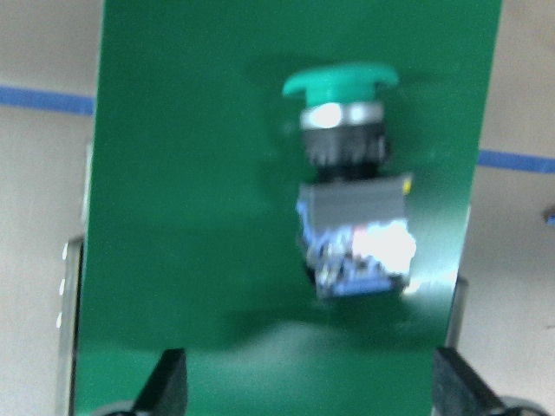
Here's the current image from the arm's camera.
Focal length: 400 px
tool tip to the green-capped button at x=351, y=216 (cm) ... 6.2
